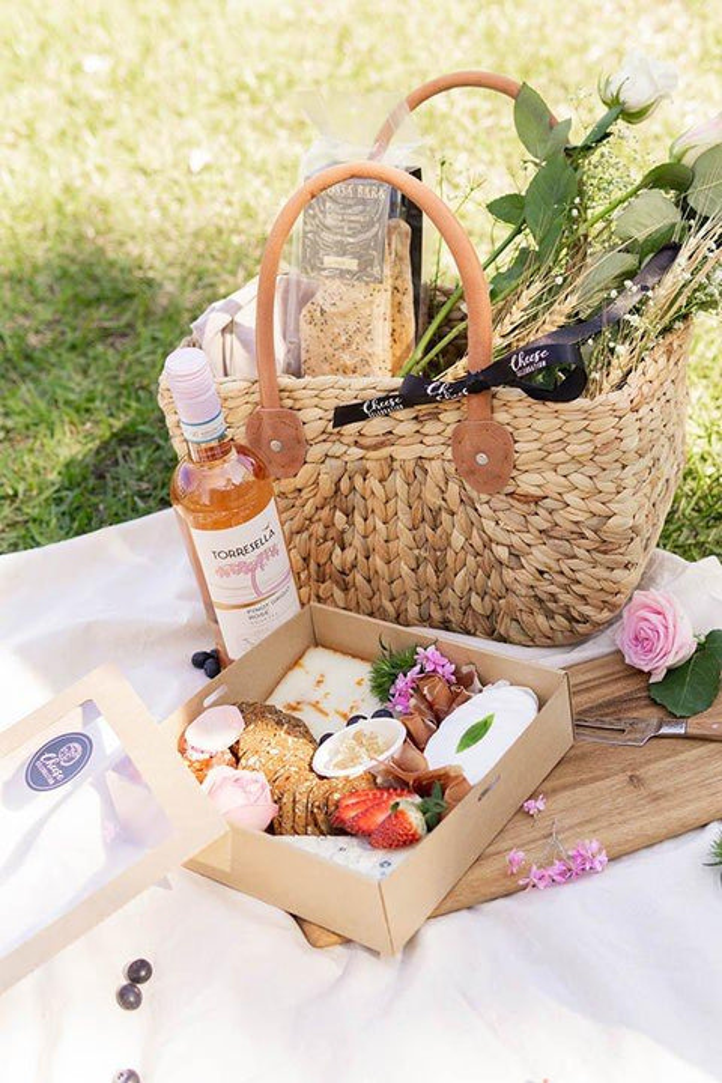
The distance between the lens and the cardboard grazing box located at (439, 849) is 141 cm.
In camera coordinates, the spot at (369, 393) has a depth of 160 cm.
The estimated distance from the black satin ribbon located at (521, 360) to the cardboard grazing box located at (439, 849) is 40 cm.
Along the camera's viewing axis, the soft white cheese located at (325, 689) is 164 cm out.
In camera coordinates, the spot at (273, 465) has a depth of 165 cm.
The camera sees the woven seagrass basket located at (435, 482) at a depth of 163 cm.
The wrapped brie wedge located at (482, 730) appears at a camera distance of 149 cm.
